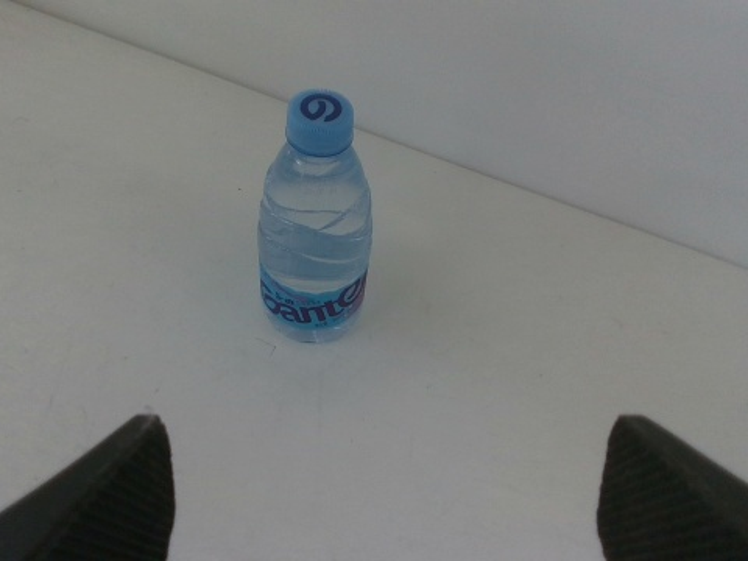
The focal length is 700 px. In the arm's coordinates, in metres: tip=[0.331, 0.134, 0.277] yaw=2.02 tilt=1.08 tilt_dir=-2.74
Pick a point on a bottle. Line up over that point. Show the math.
Bottle: at (315, 220)
Spot straight below the gripper: below the image
Error right in the image ≈ -0.011 m
Error up in the image ≈ 0.210 m
Image right, in the arm's axes = (cos(yaw), sin(yaw)) = (cos(2.02), sin(2.02)) = (-0.434, 0.901)
Image up, in the arm's axes = (-sin(yaw), cos(yaw)) = (-0.901, -0.434)
Move = error right × image right + error up × image up = -0.011 × (-0.434, 0.901) + 0.210 × (-0.901, -0.434) = (-0.184, -0.101) m
Goal = tip + move = (0.331, 0.134) + (-0.184, -0.101) = (0.147, 0.033) m
Distance to move = √((-0.184)² + (-0.101)²) = 0.210 m
Lined up already (within 0.02 m)? 0.210 ≥ 0.02, so no
